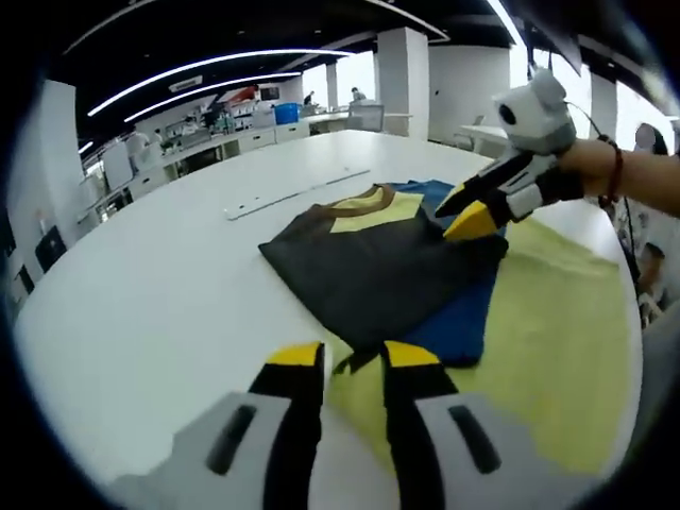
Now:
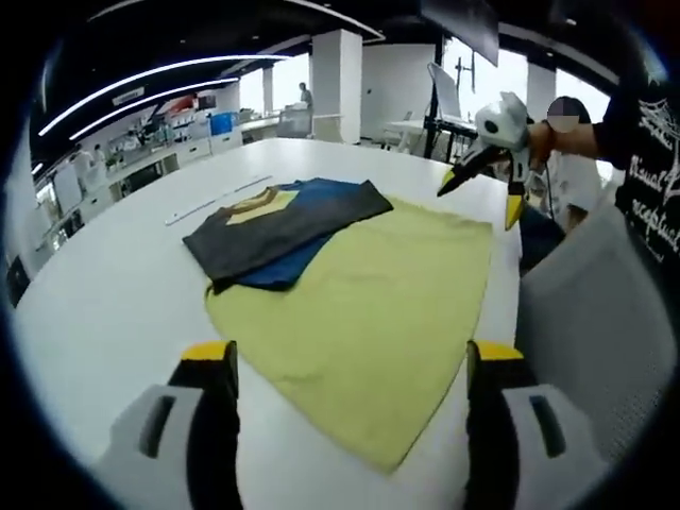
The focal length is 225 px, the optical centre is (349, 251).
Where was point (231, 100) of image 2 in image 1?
[293, 93]
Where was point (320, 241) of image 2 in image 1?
[489, 280]
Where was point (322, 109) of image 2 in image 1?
[390, 108]
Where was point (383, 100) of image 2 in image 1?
[450, 103]
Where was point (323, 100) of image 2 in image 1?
[390, 99]
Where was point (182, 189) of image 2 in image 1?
[250, 175]
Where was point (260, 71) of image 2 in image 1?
[324, 67]
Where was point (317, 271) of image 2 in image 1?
[497, 330]
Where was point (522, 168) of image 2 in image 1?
moved
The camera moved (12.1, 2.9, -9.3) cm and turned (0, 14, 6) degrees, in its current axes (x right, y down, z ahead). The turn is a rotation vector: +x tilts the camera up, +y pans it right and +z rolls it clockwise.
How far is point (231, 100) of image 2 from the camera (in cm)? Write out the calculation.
Match in image 1: (293, 93)
Lens distortion: too large to triangulate
Estimated depth: about 480.3 cm
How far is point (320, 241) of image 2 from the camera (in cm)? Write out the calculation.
Match in image 1: (489, 280)
Lens distortion: too large to triangulate
Estimated depth: about 30.1 cm
